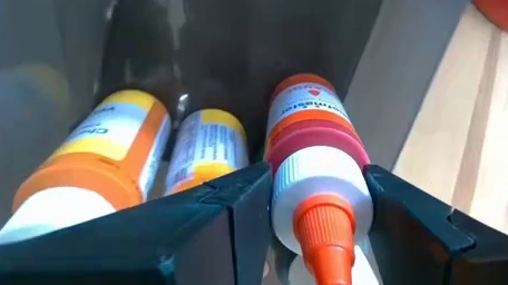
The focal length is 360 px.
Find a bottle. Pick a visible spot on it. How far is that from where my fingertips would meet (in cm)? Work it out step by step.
Where the fingertips would meet: at (321, 179), depth ~ 10.9 cm
Bottle: at (209, 155), depth ~ 15.2 cm
Forward = object depth - fingertip depth = 15.2 - 10.9 = 4.3 cm
Right of the fingertips ~ -4.2 cm
Down from the fingertips ~ -0.3 cm
Distance = sqrt(forward**2 + right**2 + down**2) = sqrt(4.3**2 + (-4.2)**2 + (-0.3)**2) = 6.0 cm
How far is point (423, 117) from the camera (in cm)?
21.4
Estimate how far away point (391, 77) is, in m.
0.200
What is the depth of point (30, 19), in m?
0.156
